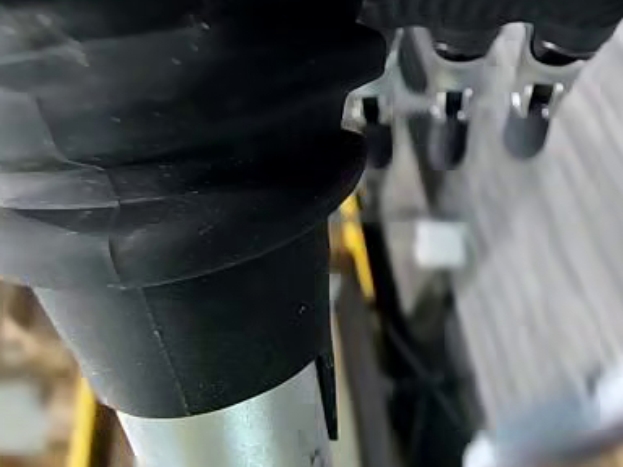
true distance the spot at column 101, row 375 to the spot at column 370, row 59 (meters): 0.059
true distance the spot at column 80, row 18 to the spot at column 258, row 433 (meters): 0.066
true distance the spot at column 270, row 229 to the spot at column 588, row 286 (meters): 1.136
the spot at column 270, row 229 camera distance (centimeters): 6.4
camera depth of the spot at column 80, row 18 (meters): 0.049
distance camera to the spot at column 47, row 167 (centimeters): 5.8
